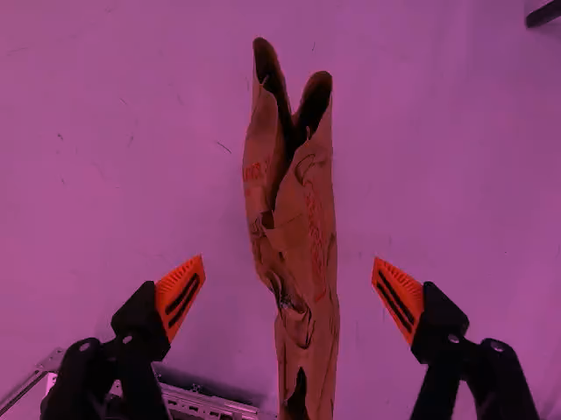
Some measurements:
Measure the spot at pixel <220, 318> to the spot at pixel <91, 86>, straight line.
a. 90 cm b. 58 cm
b. 58 cm
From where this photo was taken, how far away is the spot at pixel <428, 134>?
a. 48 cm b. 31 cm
a. 48 cm
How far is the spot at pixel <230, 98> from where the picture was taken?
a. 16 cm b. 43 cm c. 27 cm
b. 43 cm
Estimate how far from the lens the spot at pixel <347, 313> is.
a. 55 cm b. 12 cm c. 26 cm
a. 55 cm
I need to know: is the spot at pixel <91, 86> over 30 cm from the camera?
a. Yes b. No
a. Yes
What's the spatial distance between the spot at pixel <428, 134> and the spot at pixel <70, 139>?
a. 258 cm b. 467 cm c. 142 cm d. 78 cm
d. 78 cm
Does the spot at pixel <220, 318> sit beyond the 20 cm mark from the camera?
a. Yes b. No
a. Yes
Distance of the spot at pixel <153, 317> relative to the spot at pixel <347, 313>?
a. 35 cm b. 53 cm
b. 53 cm
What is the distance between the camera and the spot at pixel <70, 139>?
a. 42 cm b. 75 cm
a. 42 cm
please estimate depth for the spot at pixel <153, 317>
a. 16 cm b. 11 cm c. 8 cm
b. 11 cm
